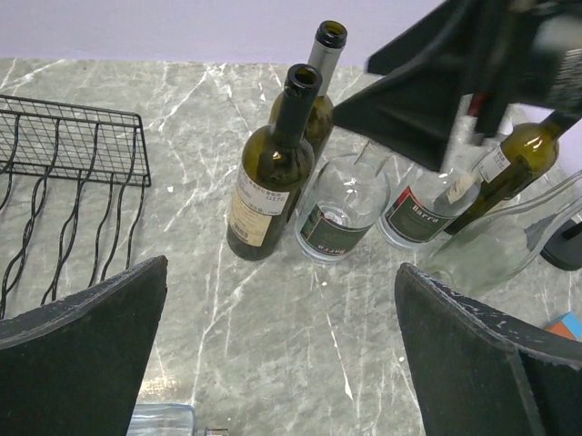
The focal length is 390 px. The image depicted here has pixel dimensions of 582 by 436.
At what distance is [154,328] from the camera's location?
5.40 inches

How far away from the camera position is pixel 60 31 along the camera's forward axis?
612mm

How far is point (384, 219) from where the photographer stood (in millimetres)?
601

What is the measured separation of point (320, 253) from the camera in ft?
1.766

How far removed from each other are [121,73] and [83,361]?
0.675 metres

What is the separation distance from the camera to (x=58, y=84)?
61.9cm

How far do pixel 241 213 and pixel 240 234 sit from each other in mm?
45

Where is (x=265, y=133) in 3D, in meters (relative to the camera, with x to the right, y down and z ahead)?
(-0.025, -0.081, 0.379)

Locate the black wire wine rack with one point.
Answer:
[21, 201]

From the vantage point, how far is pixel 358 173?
1.446 ft

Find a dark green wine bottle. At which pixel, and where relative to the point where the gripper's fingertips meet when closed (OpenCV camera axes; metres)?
(272,172), offset (-0.014, -0.063, 0.233)

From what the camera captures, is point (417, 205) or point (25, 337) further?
point (417, 205)

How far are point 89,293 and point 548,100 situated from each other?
0.747 ft

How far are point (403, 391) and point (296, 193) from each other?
0.973 ft

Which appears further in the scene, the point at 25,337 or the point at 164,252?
the point at 164,252

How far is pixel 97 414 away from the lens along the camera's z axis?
98 mm

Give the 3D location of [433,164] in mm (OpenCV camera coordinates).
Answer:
(82, -31, 226)

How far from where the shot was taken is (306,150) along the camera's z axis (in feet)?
1.282

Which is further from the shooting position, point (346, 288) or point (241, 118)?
point (241, 118)
